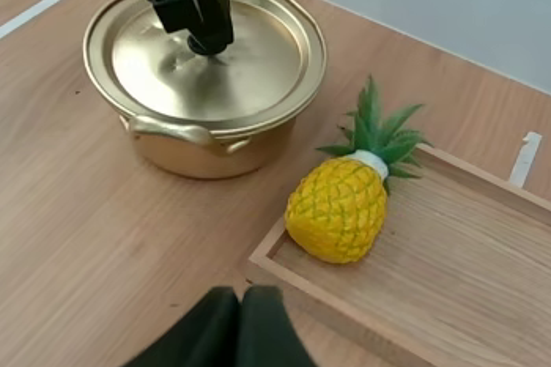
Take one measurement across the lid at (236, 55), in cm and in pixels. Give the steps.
Actual size ≈ 16.4 cm
Opposite edges: (92, 78), (323, 42)
Size in the image = √((323 − 92)² + (78 − 42)²) = 234 px
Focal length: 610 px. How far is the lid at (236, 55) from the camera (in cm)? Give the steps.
Distance from the camera = focal length × actual size ÷ size in the image = 610 × 16.4 ÷ 234 = 42.8 cm
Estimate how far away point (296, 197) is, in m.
0.38
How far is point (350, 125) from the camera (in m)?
0.51
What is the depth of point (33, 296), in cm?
37.5
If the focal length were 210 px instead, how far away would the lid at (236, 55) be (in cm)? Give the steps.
Distance from the camera = focal length × actual size ÷ size in the image = 210 × 16.4 ÷ 234 = 14.7 cm
